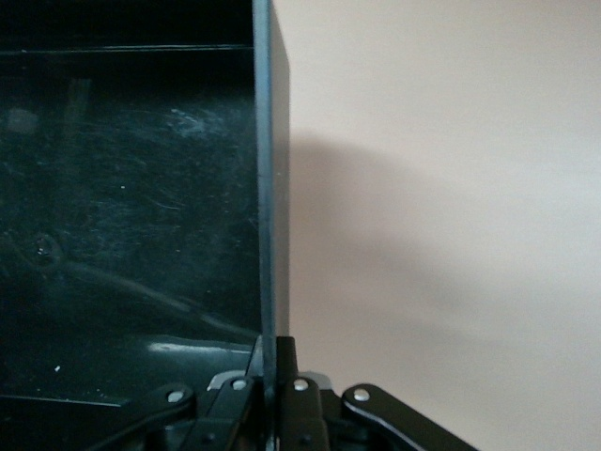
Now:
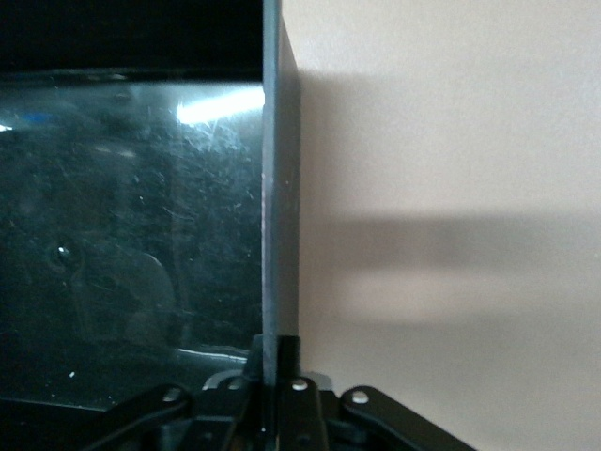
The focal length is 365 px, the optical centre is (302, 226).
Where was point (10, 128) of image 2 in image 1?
out of view
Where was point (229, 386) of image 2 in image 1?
on the gripper
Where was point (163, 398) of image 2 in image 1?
on the gripper
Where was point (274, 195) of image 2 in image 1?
moved
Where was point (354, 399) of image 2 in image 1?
on the gripper
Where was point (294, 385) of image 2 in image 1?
on the gripper
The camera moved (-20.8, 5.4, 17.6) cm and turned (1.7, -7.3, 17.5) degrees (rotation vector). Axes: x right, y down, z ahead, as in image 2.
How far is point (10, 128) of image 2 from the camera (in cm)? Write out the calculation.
Match in image 1: out of view, so can't triangulate
Estimated depth ~ 22.3 cm
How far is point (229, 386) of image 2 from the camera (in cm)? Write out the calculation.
Match in image 1: it moves with the camera, so can't triangulate
Estimated depth ~ 11.6 cm
